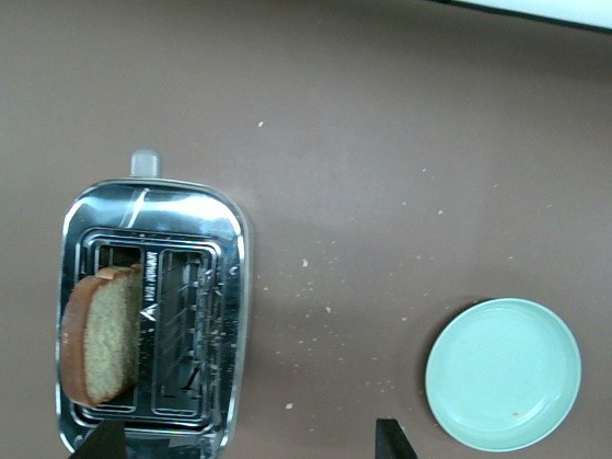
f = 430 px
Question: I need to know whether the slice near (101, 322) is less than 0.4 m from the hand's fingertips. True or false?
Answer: True.

